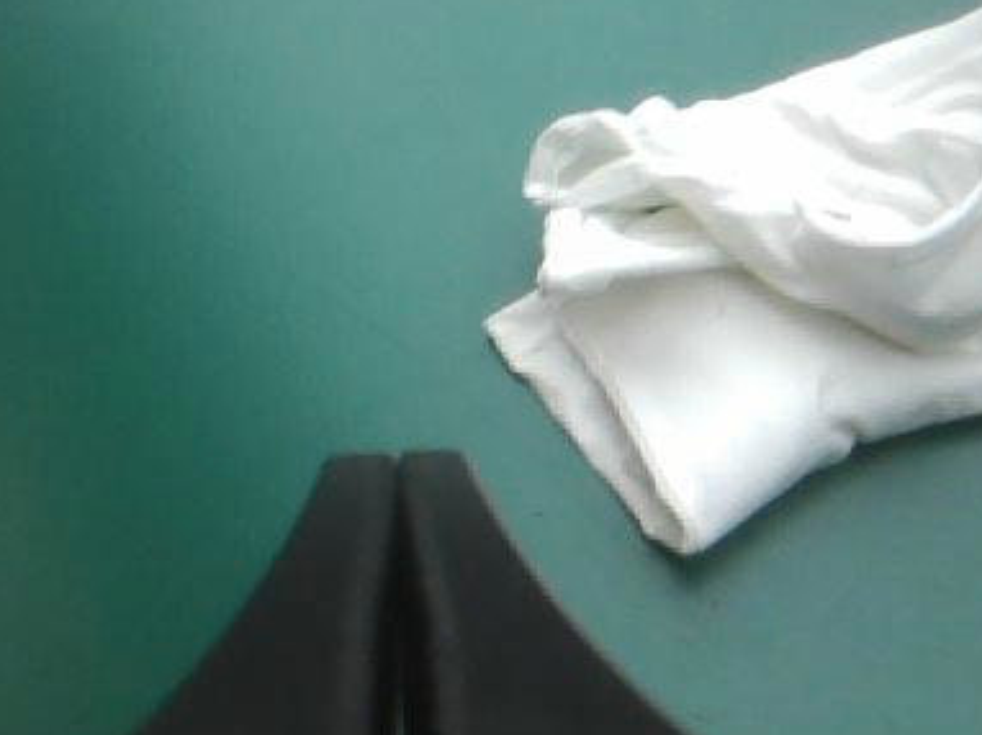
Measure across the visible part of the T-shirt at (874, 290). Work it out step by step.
True span ~ 15.8 cm
Endpoints: (787, 79), (931, 426)
Apparent span = sqrt((931 - 787)**2 + (426 - 79)**2) = 376 px
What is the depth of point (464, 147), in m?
0.57
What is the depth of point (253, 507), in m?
0.50
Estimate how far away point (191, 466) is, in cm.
51.2
